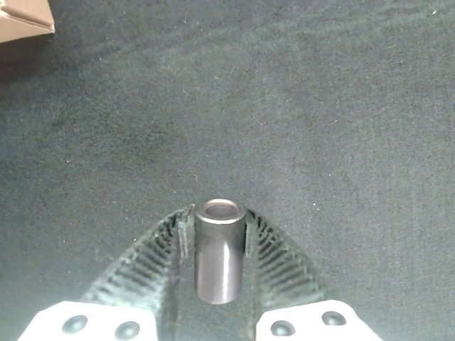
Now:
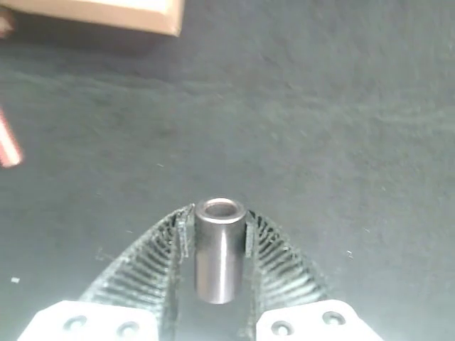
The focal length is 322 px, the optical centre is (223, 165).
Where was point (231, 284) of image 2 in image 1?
moved
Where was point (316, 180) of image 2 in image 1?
[249, 131]
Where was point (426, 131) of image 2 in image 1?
[373, 31]
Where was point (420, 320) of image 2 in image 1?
[412, 259]
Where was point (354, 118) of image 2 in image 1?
[276, 41]
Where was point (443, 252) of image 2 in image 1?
[425, 176]
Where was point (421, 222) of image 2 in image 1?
[390, 148]
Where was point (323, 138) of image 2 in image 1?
[244, 78]
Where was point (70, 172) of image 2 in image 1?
out of view
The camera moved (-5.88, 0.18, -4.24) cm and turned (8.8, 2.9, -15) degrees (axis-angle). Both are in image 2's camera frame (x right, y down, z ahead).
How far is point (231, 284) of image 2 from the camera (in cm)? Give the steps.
Same point in image 1: it moved, so can't triangulate
Estimated depth ~ 12.4 cm
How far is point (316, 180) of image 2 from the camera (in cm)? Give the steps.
Same point in image 1: (249, 131)
Lens distortion: small
Corrected for the turn = (249, 131) rotated by (-8.8, -2.9, 15) degrees = (234, 186)
Shift in x = 234 - 316 = -82 px
Pixels from centre = 234 - 223 = 11 px
Depth = (focal length * move right - pixels from centre * move ahead) / shift = (322 * (-5.88) - 11 * (-4.24)) / (-82) = (-1893.36 - (-46.64)) / (-82) = -1846.72 / (-82) = 22.5 cm
